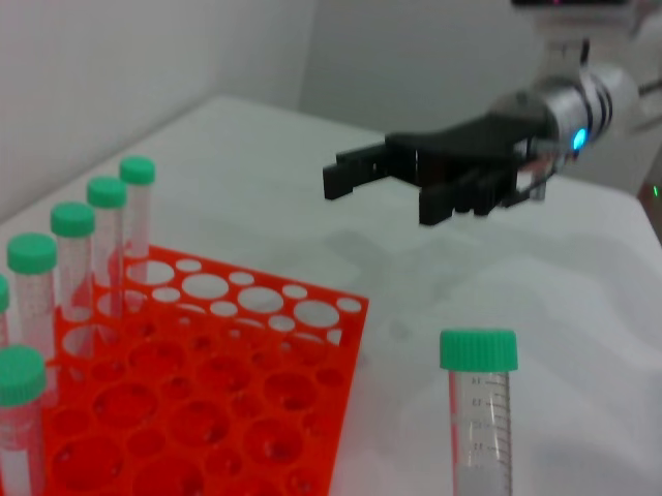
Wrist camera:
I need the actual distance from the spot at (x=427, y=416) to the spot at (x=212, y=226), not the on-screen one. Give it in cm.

25.5 cm

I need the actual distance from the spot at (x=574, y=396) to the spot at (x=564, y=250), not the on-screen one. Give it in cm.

23.0 cm

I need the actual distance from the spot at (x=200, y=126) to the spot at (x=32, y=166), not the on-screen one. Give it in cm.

24.7 cm

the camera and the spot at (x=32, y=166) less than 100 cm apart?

Yes

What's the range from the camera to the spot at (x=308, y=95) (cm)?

112.5 cm

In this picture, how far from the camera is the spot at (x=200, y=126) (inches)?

29.2 in

